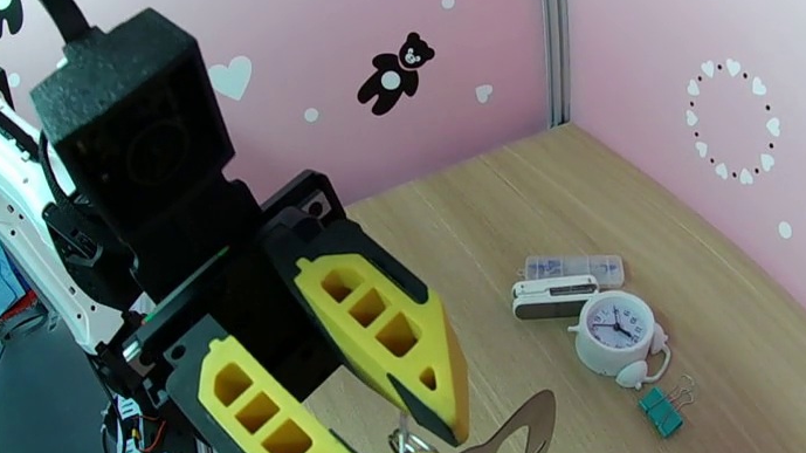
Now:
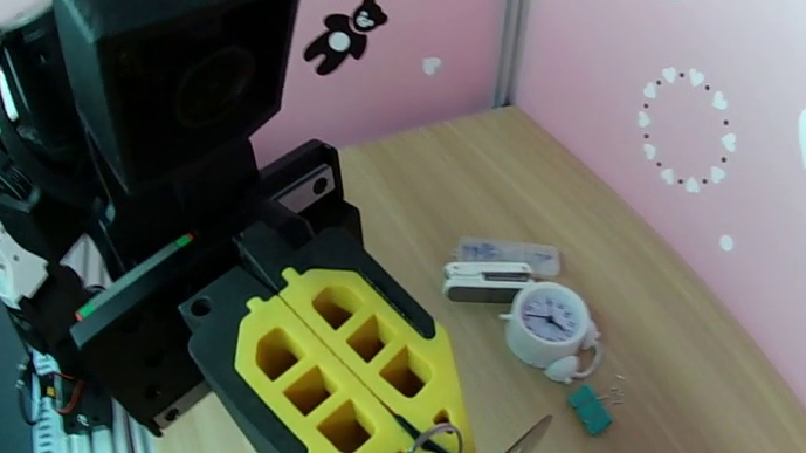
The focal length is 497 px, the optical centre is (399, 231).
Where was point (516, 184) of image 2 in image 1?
[577, 199]
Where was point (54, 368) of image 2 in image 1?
[137, 411]
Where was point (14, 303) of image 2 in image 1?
[92, 349]
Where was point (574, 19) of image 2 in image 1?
[612, 28]
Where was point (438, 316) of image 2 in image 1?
[509, 335]
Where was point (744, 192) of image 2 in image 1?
[794, 175]
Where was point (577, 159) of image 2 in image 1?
[635, 167]
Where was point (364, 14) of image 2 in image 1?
[411, 51]
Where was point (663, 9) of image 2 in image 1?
[689, 4]
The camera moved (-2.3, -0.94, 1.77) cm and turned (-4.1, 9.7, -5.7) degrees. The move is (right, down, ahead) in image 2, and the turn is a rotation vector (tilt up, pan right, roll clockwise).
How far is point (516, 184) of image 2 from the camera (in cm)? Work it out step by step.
In image 1: (577, 199)
Lens distortion: too large to triangulate
Depth by eye ≈ 71.4 cm
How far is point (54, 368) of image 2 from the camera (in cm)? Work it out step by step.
In image 1: (137, 411)
Lens distortion: too large to triangulate
Depth by eye ≈ 44.1 cm
